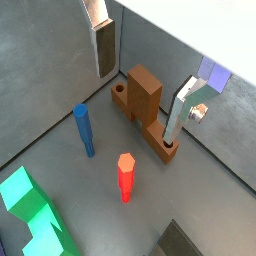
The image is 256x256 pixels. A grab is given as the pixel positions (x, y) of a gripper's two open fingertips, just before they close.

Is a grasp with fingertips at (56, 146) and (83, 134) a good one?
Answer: No

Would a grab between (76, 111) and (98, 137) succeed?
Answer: Yes

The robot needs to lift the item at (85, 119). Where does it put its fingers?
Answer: [[71, 131], [96, 121]]

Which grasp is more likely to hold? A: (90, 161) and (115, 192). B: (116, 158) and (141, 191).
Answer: B

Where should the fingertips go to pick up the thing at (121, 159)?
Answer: [[110, 175], [141, 176]]

